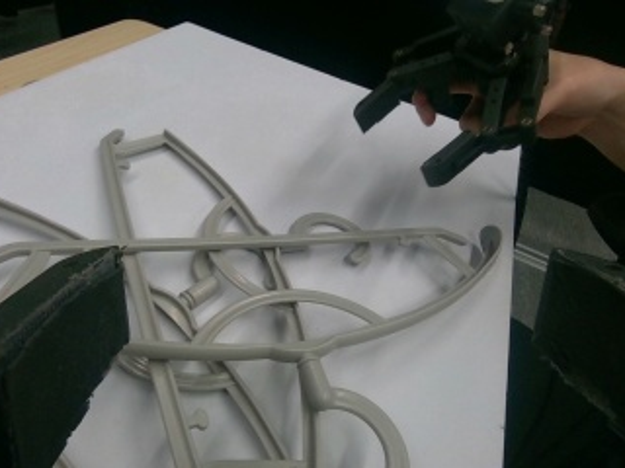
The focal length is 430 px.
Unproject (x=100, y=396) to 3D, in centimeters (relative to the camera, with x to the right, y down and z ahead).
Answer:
(-11.5, 8.9, 22.4)

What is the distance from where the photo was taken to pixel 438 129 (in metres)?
0.535

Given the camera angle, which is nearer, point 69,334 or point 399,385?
point 69,334

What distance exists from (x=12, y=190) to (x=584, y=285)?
37.2 cm

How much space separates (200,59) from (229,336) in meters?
0.411

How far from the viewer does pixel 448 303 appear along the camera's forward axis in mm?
319

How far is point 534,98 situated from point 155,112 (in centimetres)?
34.6

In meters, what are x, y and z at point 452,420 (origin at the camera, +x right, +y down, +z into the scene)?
(0.086, 0.115, 0.264)

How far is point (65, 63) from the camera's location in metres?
0.507

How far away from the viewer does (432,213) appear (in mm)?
412

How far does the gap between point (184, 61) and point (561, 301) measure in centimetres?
54.2

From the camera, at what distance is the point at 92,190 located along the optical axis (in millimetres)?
334

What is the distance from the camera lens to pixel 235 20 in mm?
1018

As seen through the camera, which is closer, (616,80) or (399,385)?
(399,385)

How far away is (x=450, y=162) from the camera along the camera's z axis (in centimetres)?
28.5

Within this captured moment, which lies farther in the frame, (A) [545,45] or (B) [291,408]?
(A) [545,45]

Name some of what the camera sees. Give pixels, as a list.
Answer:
- hangers (270, 238)

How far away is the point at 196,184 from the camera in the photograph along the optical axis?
0.367 m
